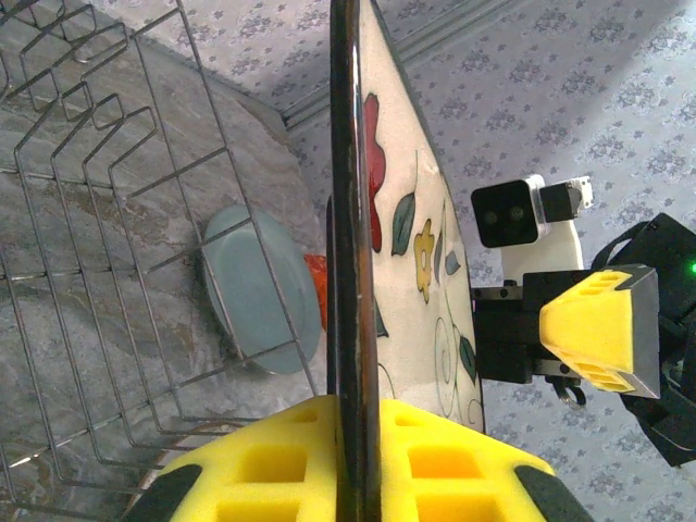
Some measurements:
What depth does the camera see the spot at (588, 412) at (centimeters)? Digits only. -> 69.7
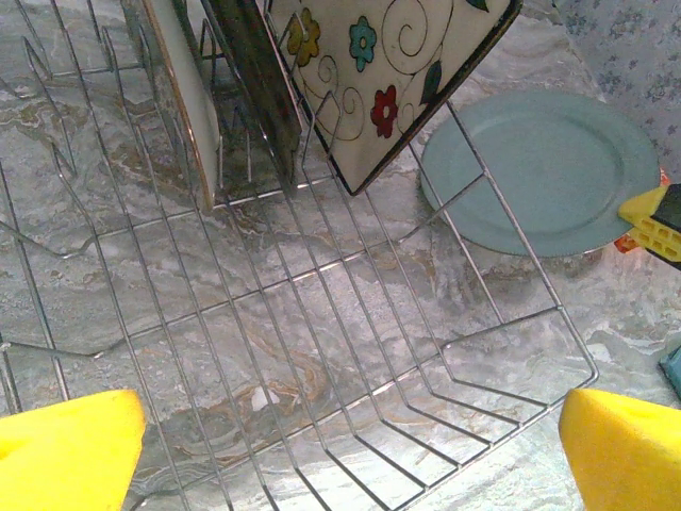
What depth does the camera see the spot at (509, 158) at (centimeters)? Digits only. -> 45.0
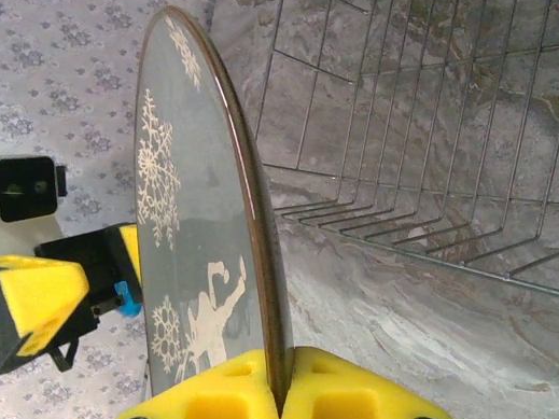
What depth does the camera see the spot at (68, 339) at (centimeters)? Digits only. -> 27.0
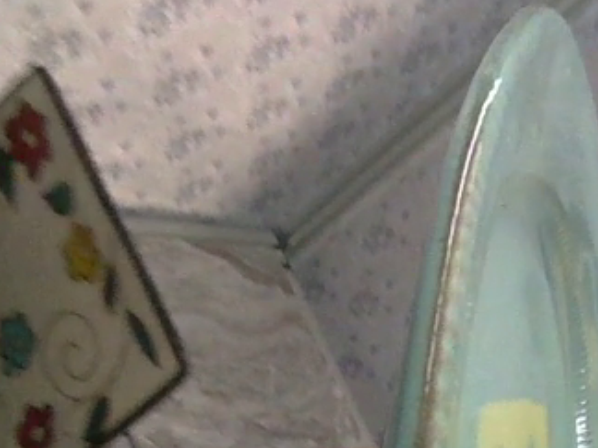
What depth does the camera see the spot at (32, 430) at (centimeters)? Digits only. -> 44.0
